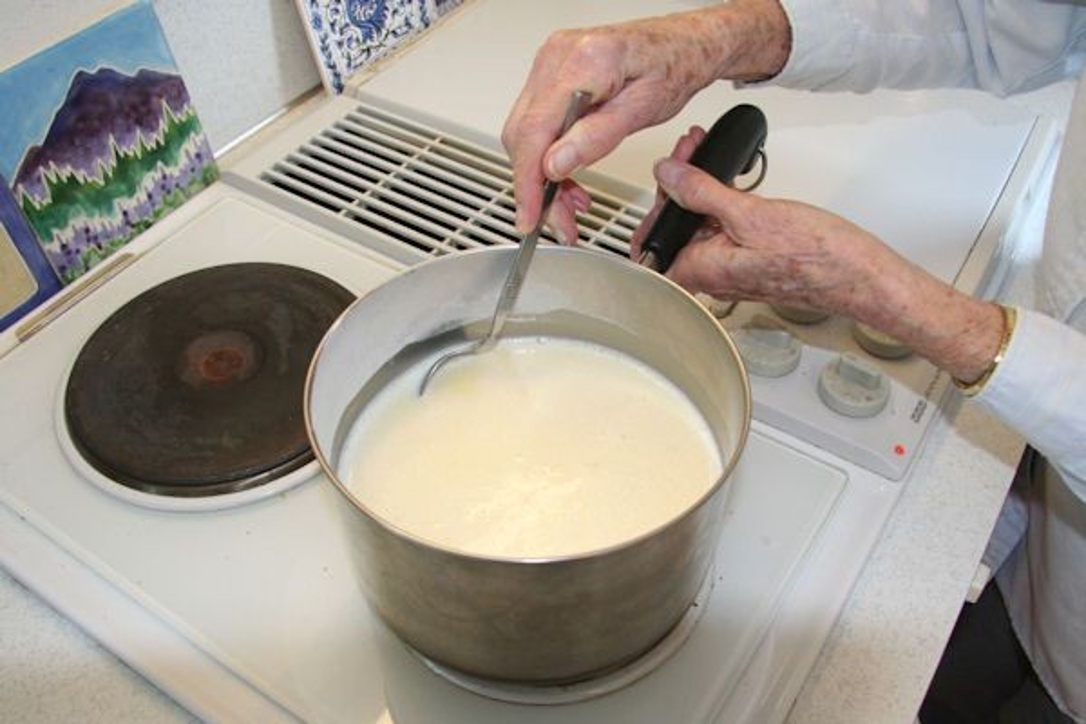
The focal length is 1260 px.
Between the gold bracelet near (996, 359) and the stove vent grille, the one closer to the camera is the gold bracelet.
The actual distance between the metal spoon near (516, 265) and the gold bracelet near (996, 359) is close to 0.24 meters.
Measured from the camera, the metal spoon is 0.61 meters away.
